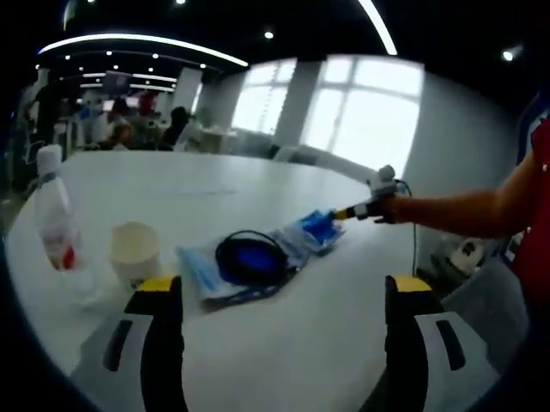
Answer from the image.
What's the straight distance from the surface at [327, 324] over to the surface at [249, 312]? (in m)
Around 0.108 m

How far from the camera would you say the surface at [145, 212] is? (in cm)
Around 31.1 cm

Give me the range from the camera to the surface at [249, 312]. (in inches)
Around 7.8 in

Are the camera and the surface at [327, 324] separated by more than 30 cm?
No

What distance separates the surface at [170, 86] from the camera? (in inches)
Around 161.8 in

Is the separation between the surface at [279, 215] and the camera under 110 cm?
Yes

